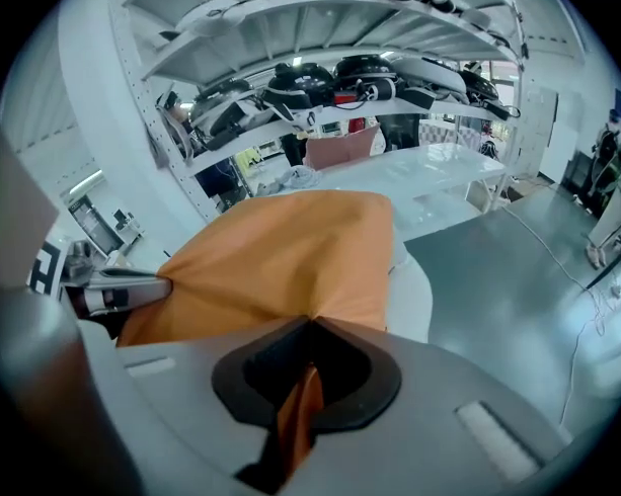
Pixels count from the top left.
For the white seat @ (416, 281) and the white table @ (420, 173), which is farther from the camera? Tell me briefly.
That would be the white table.
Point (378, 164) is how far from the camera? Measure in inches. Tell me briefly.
I'd estimate 36in.
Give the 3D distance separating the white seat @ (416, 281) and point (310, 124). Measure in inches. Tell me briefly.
Roughly 23in.
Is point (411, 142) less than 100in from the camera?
yes
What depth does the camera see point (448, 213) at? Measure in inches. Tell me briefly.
The camera is 39in from point (448, 213).
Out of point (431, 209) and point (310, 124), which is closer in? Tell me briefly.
Point (310, 124) is the nearer one.
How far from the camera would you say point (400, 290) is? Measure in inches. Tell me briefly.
16in.
